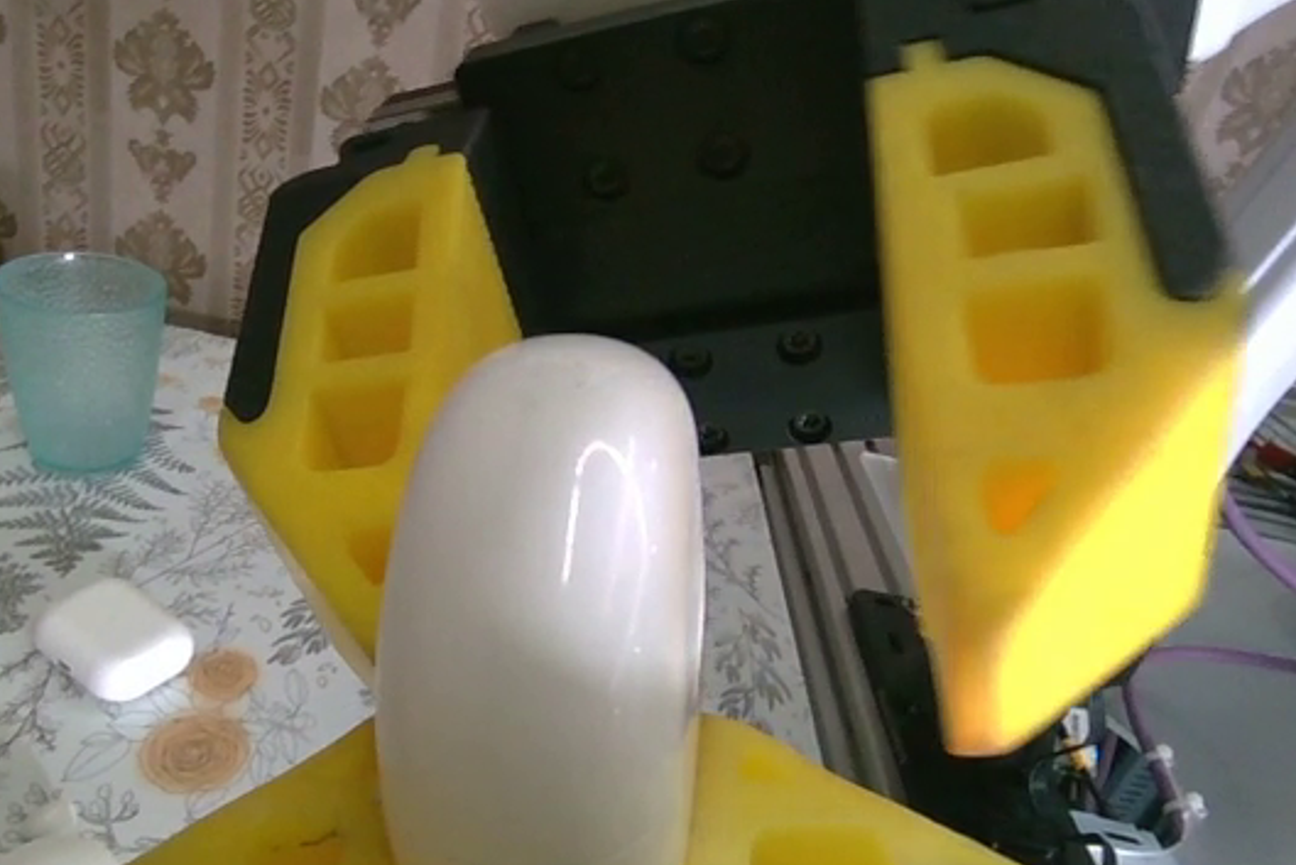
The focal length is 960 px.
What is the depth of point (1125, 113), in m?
0.09
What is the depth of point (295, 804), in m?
0.07
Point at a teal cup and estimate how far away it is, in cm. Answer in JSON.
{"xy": [82, 319], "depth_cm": 43.3}
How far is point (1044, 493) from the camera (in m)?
0.07
